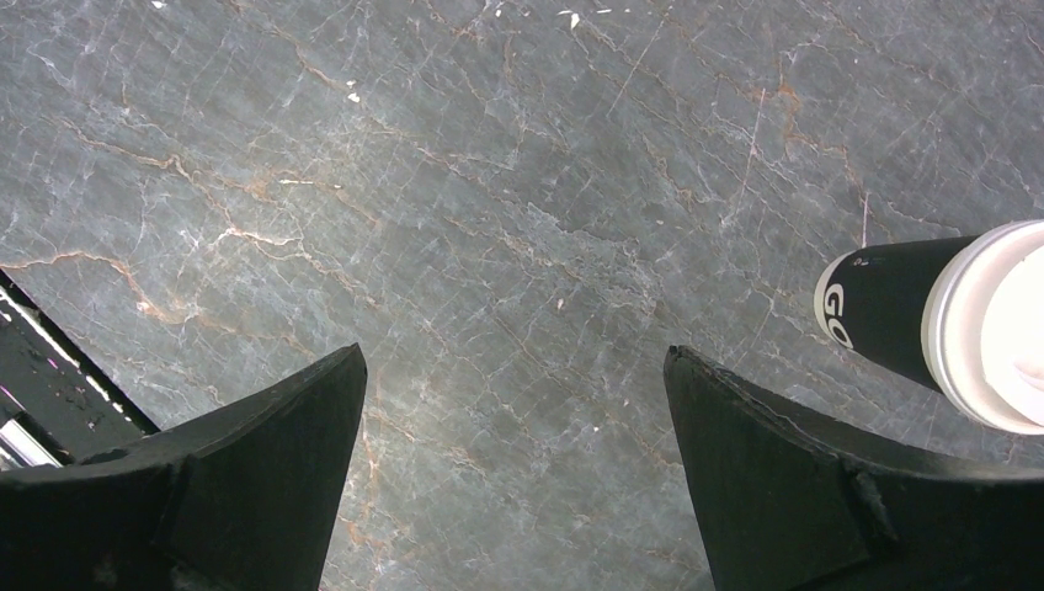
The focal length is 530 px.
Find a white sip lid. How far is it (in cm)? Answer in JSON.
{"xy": [984, 310], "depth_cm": 20.5}
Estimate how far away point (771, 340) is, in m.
0.324
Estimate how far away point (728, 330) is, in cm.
32.1
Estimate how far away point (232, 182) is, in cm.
29.2
